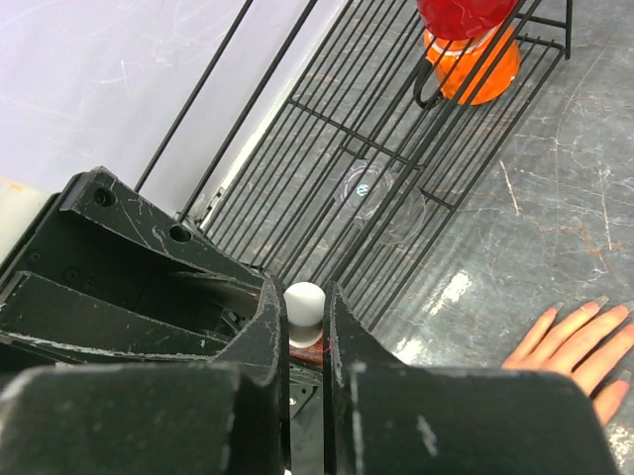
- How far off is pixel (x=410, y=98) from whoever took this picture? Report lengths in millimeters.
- about 515 mm
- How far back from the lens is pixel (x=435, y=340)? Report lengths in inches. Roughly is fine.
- about 17 in
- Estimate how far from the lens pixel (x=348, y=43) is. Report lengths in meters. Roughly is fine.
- about 0.60 m
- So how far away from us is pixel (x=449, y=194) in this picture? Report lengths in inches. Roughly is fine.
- about 18 in
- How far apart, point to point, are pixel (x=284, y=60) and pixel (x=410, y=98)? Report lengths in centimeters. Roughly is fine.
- about 26 cm
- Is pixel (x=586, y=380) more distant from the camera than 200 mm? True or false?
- true
